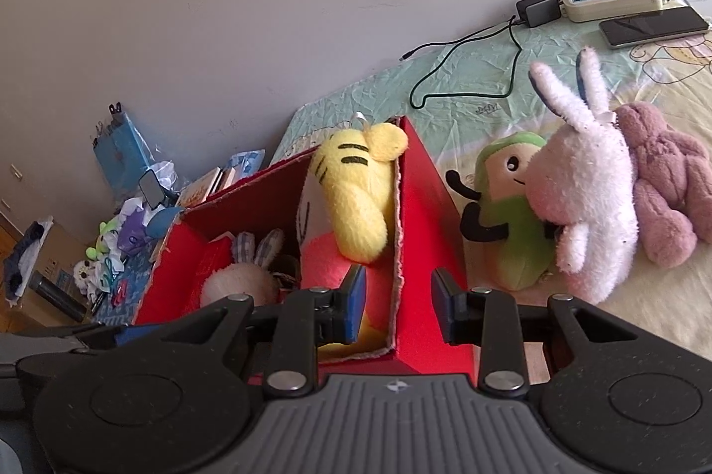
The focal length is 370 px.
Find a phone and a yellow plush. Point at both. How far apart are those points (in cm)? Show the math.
Phone: at (670, 23), depth ~ 39.3 cm
Yellow plush: at (352, 166), depth ~ 22.7 cm
Gap across the image ~ 47.5 cm
Depth gap = 39.3 - 22.7 = 16.6 cm
Distance = sqrt(gap across the image**2 + depth gap**2) = sqrt(47.5**2 + 16.6**2) = 50.3 cm
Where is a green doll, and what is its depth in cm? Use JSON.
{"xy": [498, 217], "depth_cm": 27.2}
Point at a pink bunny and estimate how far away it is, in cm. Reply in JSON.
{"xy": [578, 180], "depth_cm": 20.4}
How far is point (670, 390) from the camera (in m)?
0.045
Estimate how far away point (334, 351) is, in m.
0.172
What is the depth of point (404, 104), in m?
0.580
